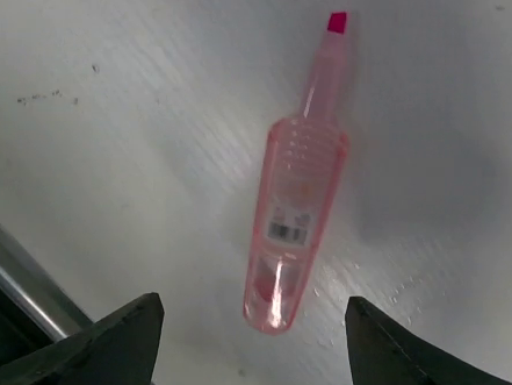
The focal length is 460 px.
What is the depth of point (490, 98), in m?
0.136
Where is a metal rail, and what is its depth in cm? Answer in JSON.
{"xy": [5, 279], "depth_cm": 21.4}
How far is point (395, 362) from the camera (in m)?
0.092
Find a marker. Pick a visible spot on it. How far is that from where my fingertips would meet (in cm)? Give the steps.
Where the fingertips would meet: pixel (251, 306), depth: about 14.9 cm
Marker: pixel (296, 205), depth: about 15.5 cm
Forward = object depth - fingertip depth = 15.5 - 14.9 = 0.6 cm
Right of the fingertips: about 1.5 cm
Down from the fingertips: about -3.4 cm
Straight-line distance = sqrt(forward^2 + right^2 + down^2) = sqrt(0.6^2 + 1.5^2 + (-3.4)^2) = 3.8 cm
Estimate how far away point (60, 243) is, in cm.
19.8
